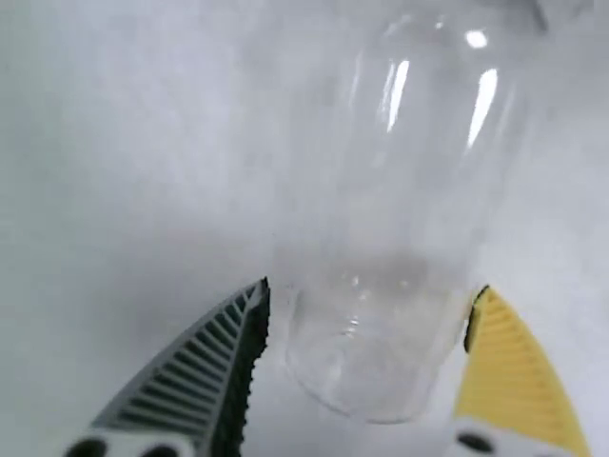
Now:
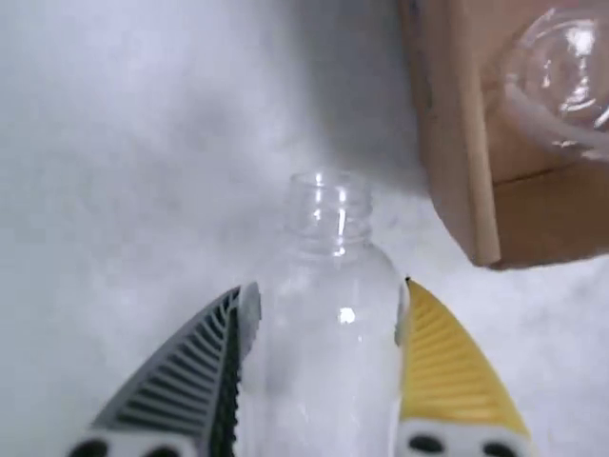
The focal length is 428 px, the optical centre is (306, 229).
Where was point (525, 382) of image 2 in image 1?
out of view
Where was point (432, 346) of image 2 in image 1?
moved
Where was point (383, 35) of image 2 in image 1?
out of view
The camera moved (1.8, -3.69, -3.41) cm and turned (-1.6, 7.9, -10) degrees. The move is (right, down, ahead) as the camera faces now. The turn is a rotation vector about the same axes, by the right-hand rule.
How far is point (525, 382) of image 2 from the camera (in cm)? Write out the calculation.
Match in image 1: out of view, so can't triangulate
Depth by eye ≈ 16.8 cm
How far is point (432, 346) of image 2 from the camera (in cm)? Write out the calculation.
Match in image 1: it moved, so can't triangulate
Depth by eye ≈ 10.2 cm
